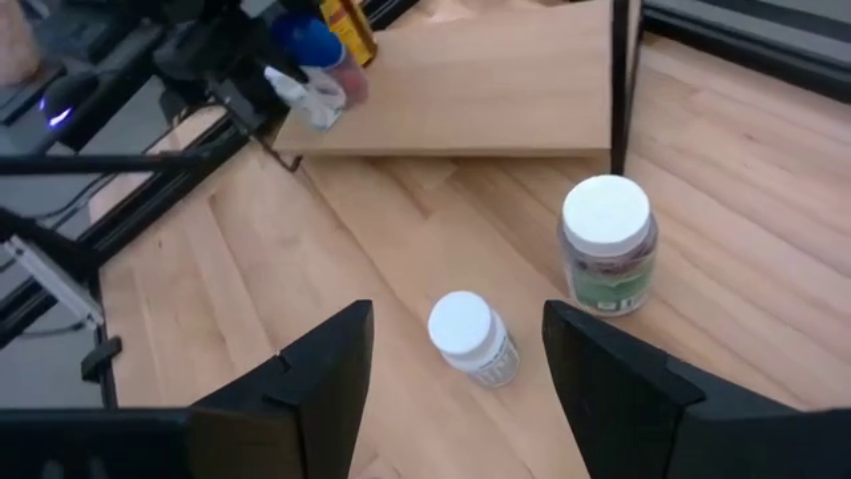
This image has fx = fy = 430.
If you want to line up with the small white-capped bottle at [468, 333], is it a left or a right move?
Right.
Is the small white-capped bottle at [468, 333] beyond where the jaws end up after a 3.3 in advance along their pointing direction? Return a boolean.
True
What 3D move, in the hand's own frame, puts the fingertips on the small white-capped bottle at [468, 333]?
Right: 0.8 in, down: 3.9 in, forward: 5.8 in.
